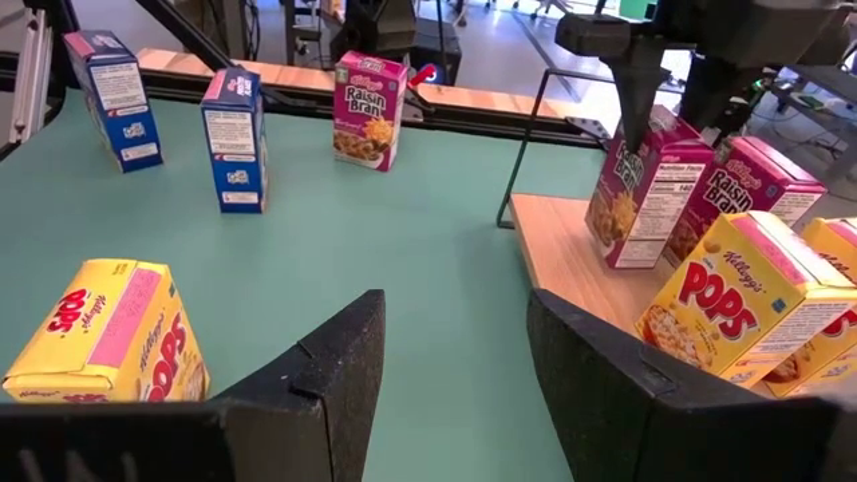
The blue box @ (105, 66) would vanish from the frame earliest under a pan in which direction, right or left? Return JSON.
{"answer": "right"}
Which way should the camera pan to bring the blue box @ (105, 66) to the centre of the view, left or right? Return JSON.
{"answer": "left"}
